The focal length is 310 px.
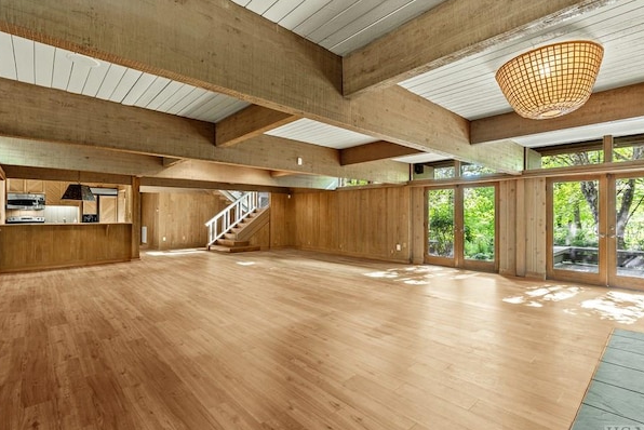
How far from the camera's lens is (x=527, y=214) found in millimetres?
6251

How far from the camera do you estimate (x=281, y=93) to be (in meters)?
2.08

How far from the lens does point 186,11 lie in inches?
66.8

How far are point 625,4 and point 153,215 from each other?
12700mm

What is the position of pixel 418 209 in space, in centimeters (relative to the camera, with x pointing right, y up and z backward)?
(255, 16, -816)

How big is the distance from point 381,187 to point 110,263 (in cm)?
734

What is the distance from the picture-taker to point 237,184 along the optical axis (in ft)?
33.1

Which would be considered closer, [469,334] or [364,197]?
[469,334]

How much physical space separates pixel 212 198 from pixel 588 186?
473 inches

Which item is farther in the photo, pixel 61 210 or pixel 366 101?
pixel 61 210

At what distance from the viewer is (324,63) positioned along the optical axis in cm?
231

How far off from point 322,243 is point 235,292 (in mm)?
5965

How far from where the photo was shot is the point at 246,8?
6.21 ft

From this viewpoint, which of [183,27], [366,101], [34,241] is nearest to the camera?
[183,27]

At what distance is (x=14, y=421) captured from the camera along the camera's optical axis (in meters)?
1.86

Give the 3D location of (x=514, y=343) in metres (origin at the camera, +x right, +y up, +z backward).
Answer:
(1.83, -1.21, -2.93)

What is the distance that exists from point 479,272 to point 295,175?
574cm

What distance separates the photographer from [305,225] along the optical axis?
11459mm

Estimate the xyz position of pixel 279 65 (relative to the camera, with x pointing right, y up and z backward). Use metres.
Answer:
(-0.28, 0.99, -2.07)

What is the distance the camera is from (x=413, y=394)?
6.86 feet

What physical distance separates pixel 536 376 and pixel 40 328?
4688mm

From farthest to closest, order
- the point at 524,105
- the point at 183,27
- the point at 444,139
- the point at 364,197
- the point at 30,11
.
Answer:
1. the point at 364,197
2. the point at 444,139
3. the point at 524,105
4. the point at 183,27
5. the point at 30,11

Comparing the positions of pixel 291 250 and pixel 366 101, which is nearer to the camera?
pixel 366 101
